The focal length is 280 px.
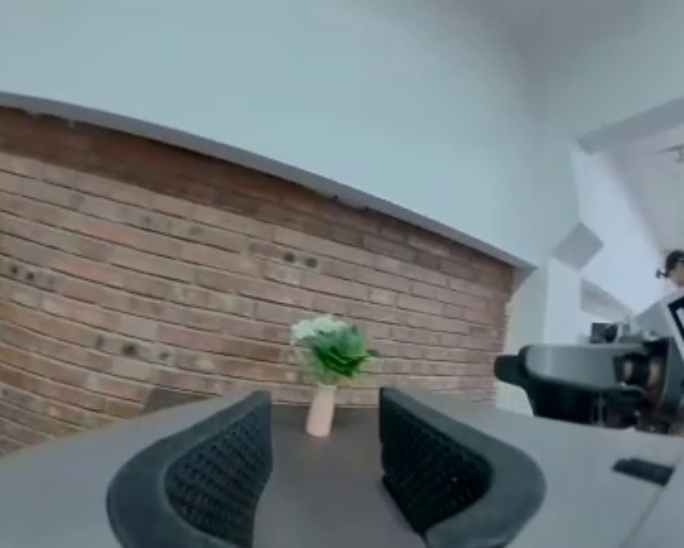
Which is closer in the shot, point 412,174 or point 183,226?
point 183,226

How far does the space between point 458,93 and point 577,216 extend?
2.538 feet

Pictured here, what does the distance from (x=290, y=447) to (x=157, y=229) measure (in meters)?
0.655

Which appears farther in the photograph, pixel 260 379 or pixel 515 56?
pixel 515 56

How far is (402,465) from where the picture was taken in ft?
0.316

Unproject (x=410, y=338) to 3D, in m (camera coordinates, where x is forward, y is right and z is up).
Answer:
(1.018, 0.256, -0.243)

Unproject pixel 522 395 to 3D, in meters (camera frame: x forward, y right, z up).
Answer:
(1.121, 0.840, -0.570)

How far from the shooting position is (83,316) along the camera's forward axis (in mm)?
577

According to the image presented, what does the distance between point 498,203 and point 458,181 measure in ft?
0.842

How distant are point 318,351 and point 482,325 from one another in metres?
0.901

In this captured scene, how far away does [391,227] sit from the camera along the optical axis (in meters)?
1.008

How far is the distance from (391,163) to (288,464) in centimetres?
86.2

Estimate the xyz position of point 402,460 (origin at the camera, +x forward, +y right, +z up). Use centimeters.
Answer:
(9.7, 2.4, -7.3)

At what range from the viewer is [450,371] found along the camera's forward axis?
3.623 feet

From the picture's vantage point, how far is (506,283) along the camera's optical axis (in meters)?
1.301

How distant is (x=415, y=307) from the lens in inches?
40.79

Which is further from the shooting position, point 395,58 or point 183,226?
point 395,58

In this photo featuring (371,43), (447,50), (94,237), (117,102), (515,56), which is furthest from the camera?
(515,56)

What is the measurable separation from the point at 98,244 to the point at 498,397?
5.563ft

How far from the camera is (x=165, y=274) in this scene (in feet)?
2.240

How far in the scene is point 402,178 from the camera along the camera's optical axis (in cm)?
87.0

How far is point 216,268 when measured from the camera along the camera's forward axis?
2.446ft

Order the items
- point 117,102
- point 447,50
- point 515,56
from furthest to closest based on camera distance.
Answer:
point 515,56 → point 447,50 → point 117,102
